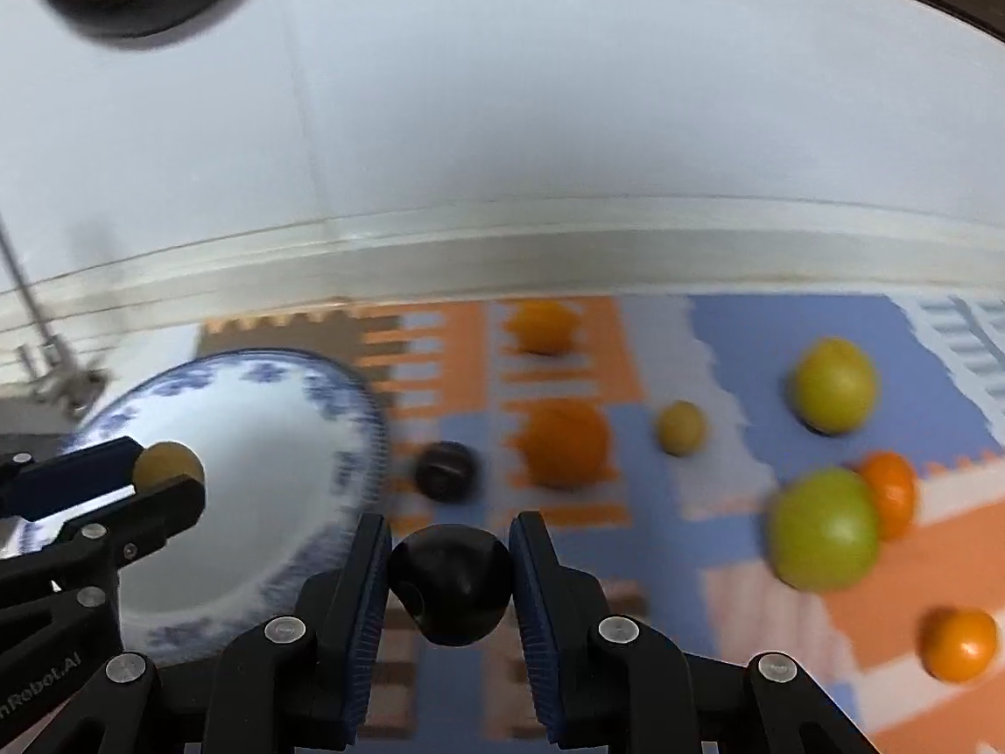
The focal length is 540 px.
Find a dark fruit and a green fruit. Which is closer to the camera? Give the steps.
Dark fruit: pixel (445, 471), depth ~ 22.6 cm
Green fruit: pixel (822, 528), depth ~ 15.4 cm
Comparison: 15.4 < 22.6
Closer: green fruit
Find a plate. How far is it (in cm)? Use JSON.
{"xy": [300, 412], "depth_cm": 28.6}
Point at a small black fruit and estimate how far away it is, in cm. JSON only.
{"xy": [451, 581], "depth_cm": 10.4}
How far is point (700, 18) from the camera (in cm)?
25.8
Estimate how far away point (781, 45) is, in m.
0.258
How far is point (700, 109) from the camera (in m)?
0.299
